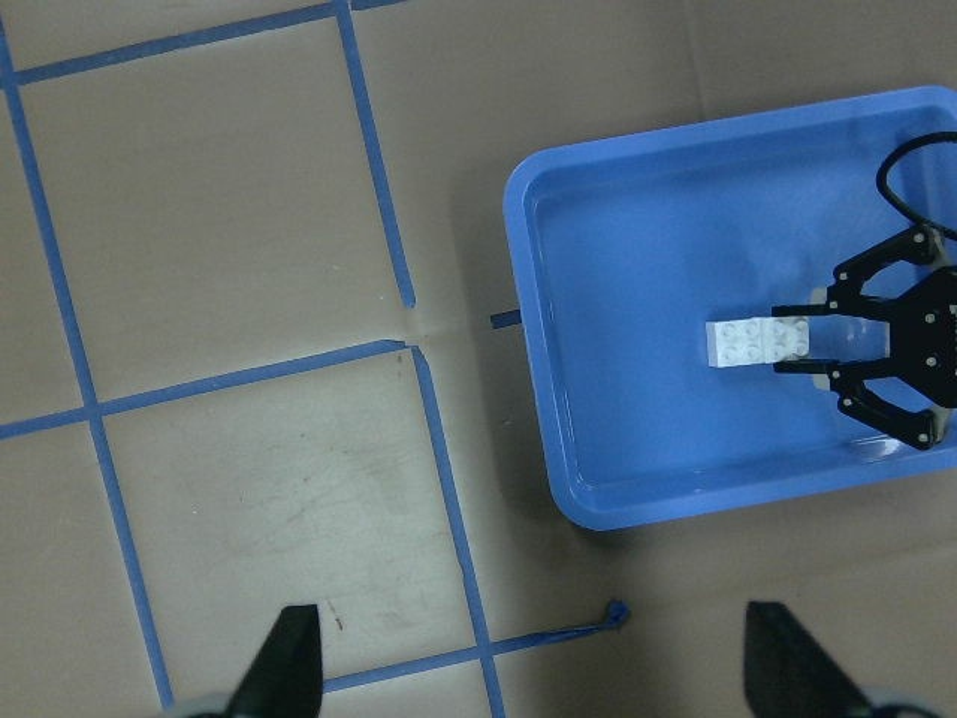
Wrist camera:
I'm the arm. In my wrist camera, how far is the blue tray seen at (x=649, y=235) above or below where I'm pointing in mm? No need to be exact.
109 up
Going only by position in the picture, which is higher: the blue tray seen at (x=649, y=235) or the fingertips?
the blue tray seen at (x=649, y=235)
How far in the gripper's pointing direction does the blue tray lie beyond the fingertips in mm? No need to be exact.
356
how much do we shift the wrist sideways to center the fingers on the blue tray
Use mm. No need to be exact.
106 right
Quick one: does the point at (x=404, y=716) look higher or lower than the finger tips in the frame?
lower
